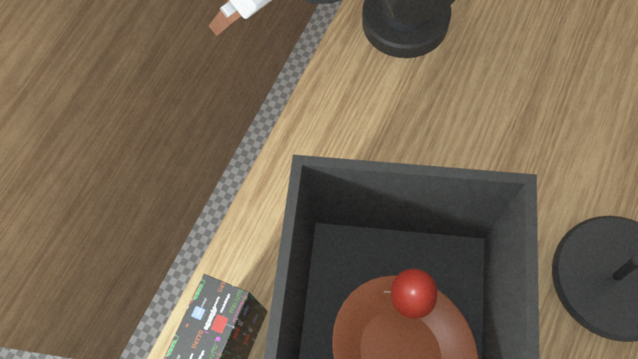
<question>Is the surface at (416, 263) further back in the scene than the surface at (495, 5)?
a: No
b: Yes</question>
<answer>a</answer>
<question>Please tell me the depth of the surface at (317, 275) as seen from the camera.
a: 81.3 centimetres
b: 167.4 centimetres</question>
<answer>a</answer>
<question>what depth is the surface at (594, 241) at
a: 17.6 centimetres
b: 79.0 centimetres
c: 37.2 centimetres</question>
<answer>b</answer>
<question>What's the as-the-crow-flies distance from the surface at (317, 275) to the surface at (495, 5)?
a: 216.2 centimetres
b: 52.8 centimetres
c: 437.7 centimetres
d: 106.8 centimetres</question>
<answer>b</answer>
<question>what depth is the surface at (379, 224) at
a: 81.2 centimetres
b: 118.4 centimetres</question>
<answer>a</answer>
<question>Could you work out the distance between the surface at (220, 202) and the surface at (334, 204)?
a: 89.3 centimetres
b: 62.4 centimetres</question>
<answer>a</answer>
<question>What's the depth to the surface at (334, 204)?
a: 164.3 centimetres
b: 75.3 centimetres</question>
<answer>b</answer>
<question>what depth is the surface at (220, 202) at
a: 777.6 centimetres
b: 458.9 centimetres
c: 159.8 centimetres
d: 270.8 centimetres</question>
<answer>c</answer>
